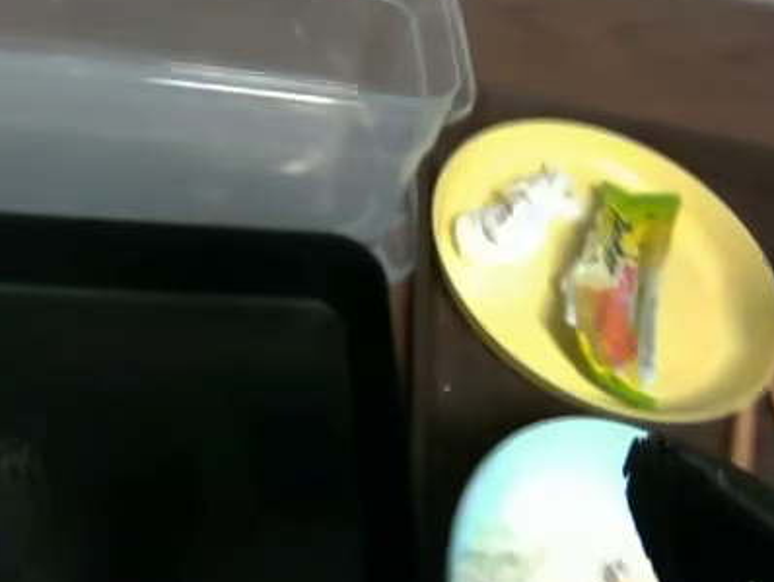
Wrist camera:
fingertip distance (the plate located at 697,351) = 29 cm
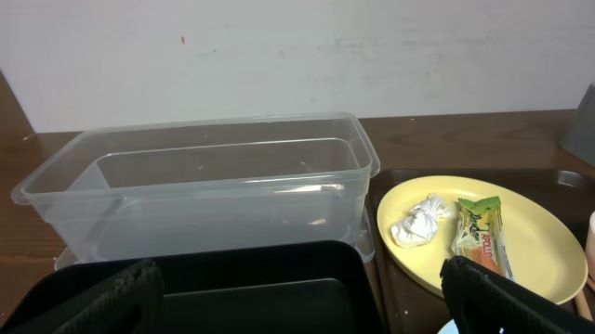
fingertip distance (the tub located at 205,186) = 18 cm
